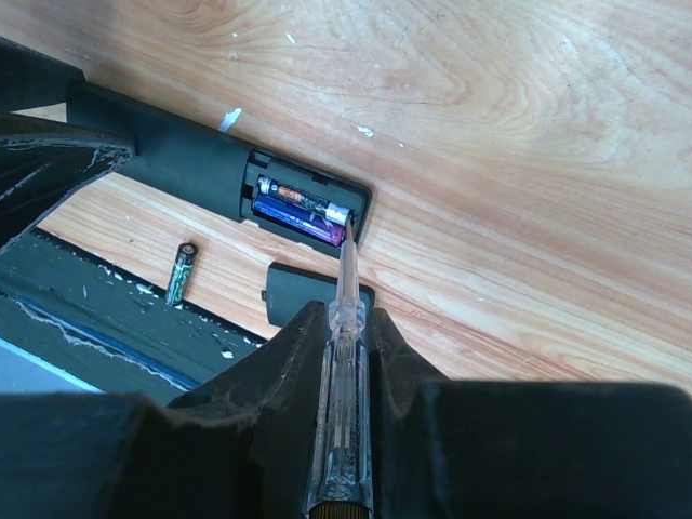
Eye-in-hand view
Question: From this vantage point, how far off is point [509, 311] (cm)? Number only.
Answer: 20.9

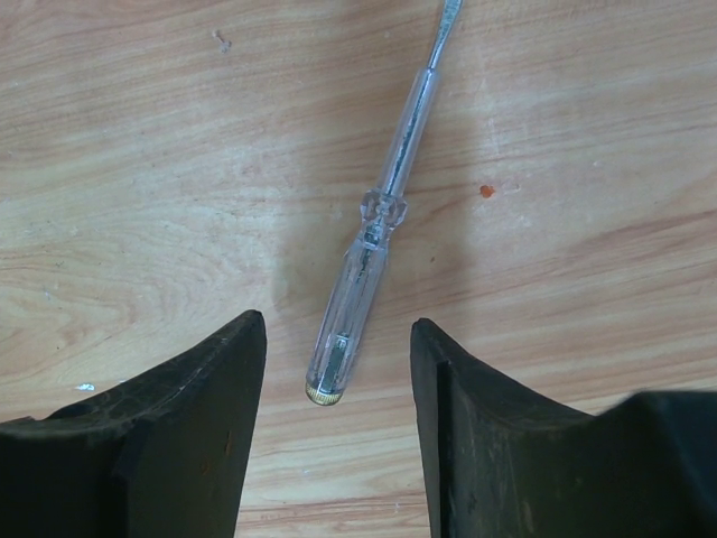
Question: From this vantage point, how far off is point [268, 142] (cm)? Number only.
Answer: 14.2

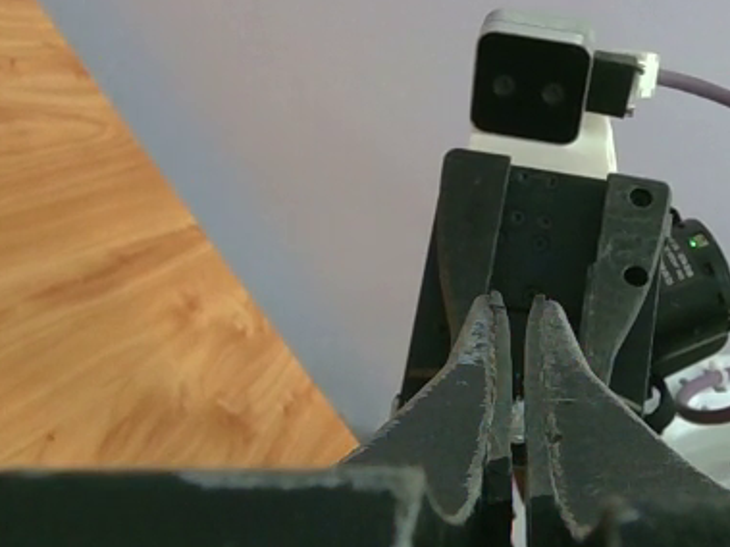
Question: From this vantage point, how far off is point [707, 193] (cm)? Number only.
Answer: 72.6

